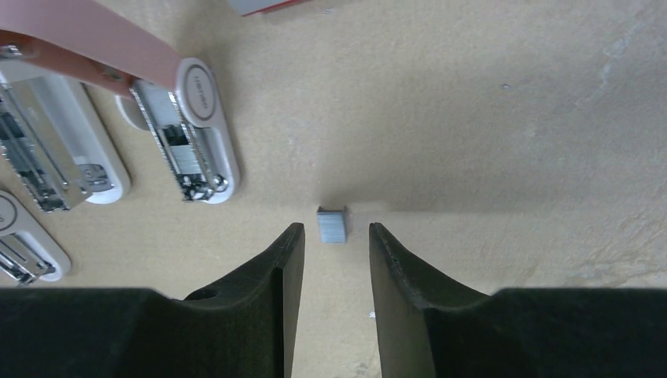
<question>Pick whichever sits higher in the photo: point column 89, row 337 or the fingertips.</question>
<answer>the fingertips</answer>
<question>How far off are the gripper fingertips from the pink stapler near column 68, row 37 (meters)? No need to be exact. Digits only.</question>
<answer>0.11</answer>
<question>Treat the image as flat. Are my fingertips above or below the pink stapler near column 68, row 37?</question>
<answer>below</answer>
